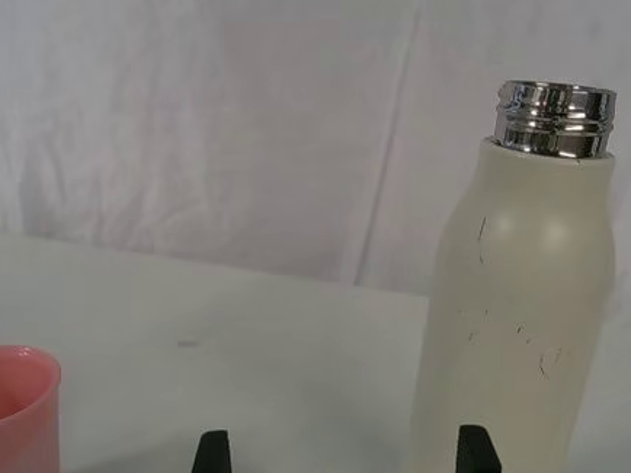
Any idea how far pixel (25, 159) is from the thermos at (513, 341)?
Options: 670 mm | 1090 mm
670 mm
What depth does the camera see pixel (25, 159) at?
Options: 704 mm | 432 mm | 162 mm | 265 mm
704 mm
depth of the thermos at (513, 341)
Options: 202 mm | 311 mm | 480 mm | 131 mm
202 mm
